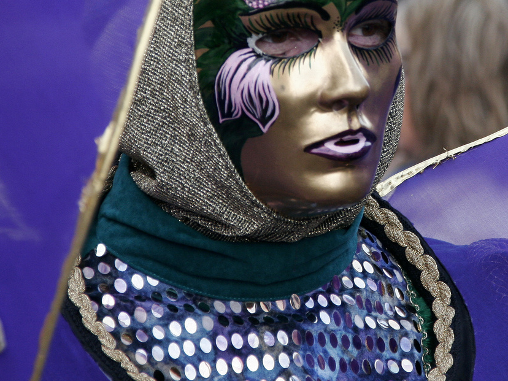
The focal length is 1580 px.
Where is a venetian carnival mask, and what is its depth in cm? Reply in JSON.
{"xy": [299, 52], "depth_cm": 117.8}
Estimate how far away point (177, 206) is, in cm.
122.8
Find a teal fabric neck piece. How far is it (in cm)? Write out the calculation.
Location: (213, 256)
Edge pixels: (92, 226), (336, 273)
Size in the image = sqrt((336 - 92)^2 + (273 - 226)^2) = 248 px
Actual size ≈ 19.6 cm
Depth = focal length * actual size / size in the image = 1580 * 19.6 / 248 = 124.9 cm
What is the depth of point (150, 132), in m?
1.209
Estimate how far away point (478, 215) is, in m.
1.471
